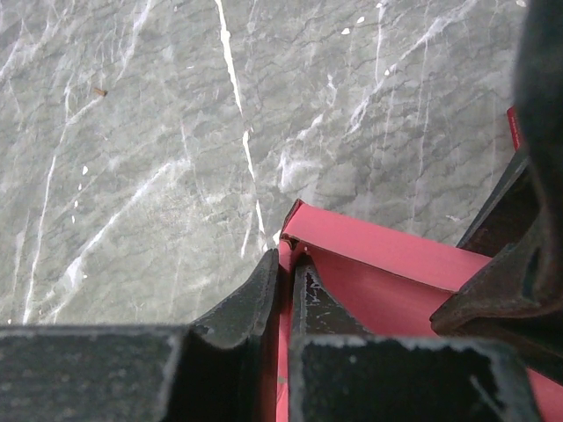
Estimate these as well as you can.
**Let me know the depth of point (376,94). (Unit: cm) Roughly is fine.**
20 centimetres

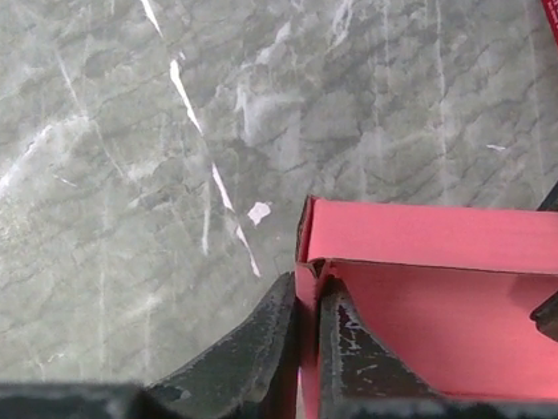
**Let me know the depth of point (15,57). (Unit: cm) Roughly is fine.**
21 centimetres

